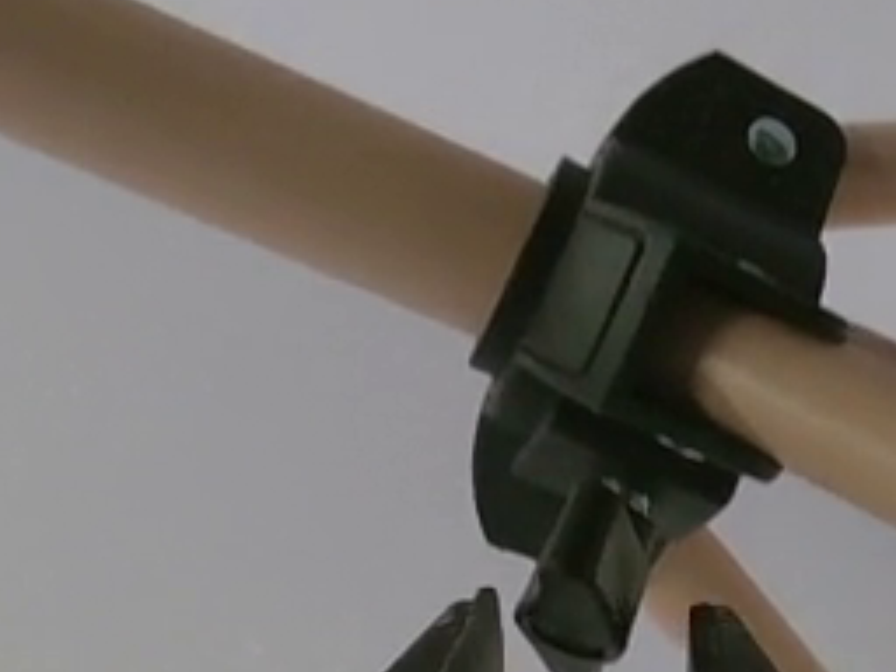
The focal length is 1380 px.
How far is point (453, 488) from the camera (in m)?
0.64
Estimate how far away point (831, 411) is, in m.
0.13
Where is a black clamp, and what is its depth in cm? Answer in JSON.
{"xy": [701, 201], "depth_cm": 14.9}
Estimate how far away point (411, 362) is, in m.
0.66
